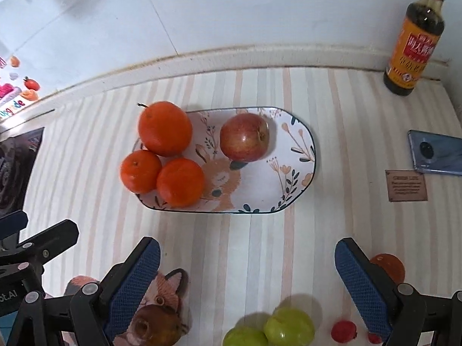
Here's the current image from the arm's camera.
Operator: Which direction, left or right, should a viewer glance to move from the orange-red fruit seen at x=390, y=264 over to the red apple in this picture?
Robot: left
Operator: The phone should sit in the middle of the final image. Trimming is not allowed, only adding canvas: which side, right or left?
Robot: right
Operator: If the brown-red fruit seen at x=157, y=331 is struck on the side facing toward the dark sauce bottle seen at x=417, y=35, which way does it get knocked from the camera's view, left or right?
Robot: left
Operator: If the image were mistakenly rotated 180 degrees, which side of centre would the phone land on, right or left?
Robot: left
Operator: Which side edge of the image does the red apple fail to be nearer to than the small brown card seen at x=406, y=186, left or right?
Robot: right
